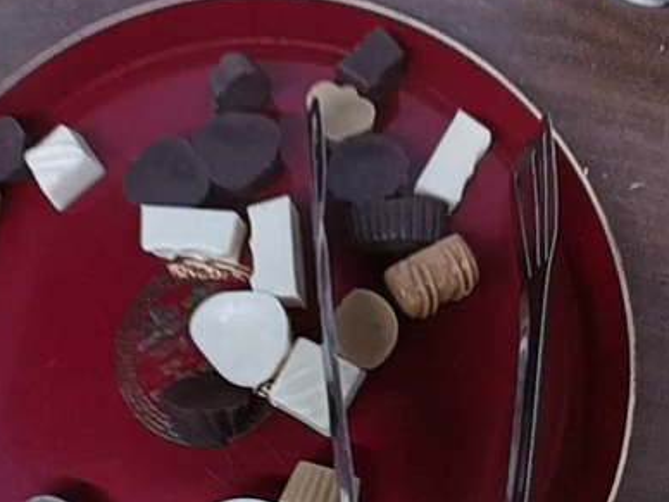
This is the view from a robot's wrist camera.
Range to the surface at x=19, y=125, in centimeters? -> Around 22.8cm.
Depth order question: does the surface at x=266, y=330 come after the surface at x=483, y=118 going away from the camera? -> no
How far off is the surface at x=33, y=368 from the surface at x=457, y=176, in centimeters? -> Estimated: 18.0cm.
